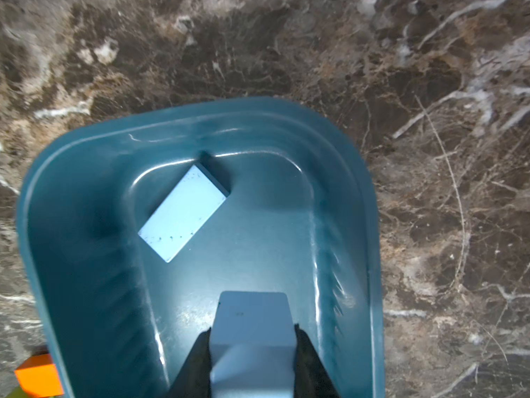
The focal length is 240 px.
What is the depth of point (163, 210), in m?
0.153
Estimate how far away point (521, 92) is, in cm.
13.8
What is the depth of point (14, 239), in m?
0.190
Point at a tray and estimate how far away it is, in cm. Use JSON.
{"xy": [78, 282], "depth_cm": 13.4}
